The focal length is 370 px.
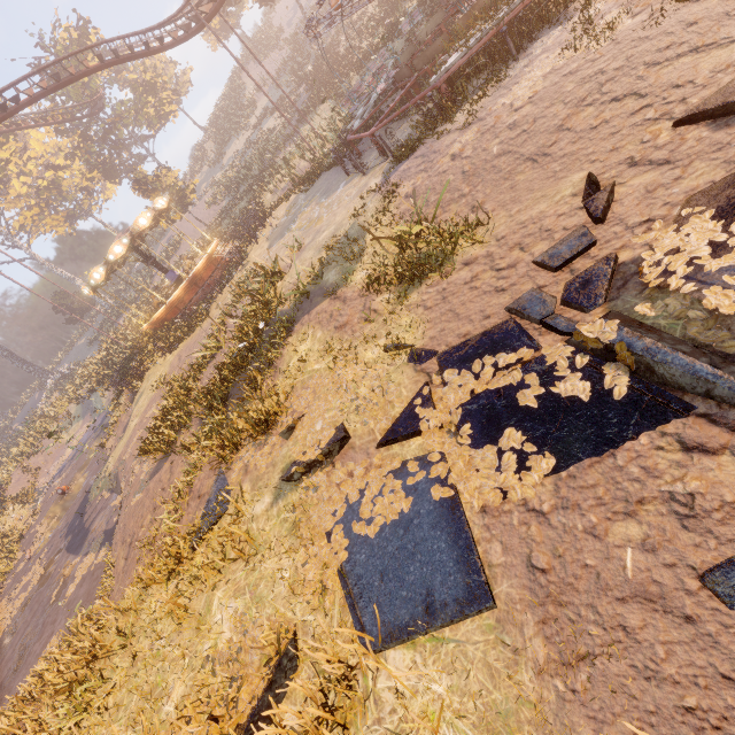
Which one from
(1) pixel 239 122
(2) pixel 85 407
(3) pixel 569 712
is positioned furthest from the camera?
(1) pixel 239 122

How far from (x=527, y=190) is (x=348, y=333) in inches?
150

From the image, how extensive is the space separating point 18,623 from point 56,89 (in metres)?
27.1

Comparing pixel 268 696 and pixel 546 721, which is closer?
pixel 546 721

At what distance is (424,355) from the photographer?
518 centimetres

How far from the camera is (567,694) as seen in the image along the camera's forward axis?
7.67 feet

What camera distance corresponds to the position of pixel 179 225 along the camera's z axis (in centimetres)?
5194

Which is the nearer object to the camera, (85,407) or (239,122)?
(85,407)

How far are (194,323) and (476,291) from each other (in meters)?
16.3

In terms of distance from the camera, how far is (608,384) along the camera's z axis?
3178 millimetres

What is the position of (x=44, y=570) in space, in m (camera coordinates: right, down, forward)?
(-11.74, 7.36, 13.34)

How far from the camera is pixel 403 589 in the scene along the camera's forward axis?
3426 mm

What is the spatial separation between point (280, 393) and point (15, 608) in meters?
15.1

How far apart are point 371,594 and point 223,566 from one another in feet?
7.75

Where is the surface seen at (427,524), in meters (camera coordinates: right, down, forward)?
(0.60, 1.56, 3.65)

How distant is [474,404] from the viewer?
12.8 feet

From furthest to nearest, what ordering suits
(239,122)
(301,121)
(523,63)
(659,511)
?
(239,122)
(301,121)
(523,63)
(659,511)

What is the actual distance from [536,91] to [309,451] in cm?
774

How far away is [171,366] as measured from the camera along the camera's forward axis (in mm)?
16469

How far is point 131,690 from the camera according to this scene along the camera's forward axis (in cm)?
458

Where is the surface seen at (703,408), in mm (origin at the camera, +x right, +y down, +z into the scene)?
(2474, 300, 2707)

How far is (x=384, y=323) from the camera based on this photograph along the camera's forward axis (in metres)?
6.25

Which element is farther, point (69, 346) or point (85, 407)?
point (69, 346)
